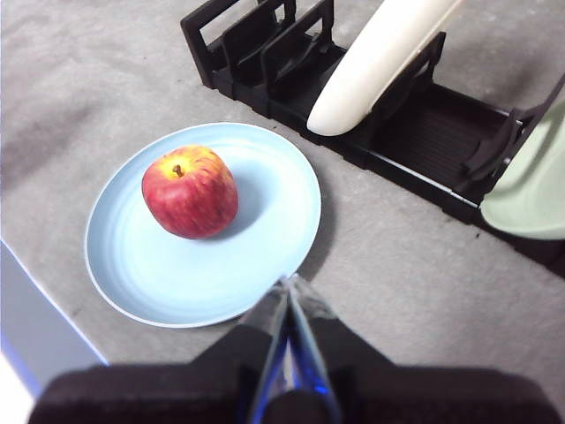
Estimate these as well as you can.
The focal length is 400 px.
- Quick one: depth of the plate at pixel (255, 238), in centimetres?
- 33.4 cm
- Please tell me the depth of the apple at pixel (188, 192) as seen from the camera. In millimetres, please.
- 287 mm
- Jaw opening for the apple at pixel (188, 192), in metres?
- 0.067 m
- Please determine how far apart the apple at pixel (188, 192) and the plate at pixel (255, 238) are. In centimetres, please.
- 7.4 cm
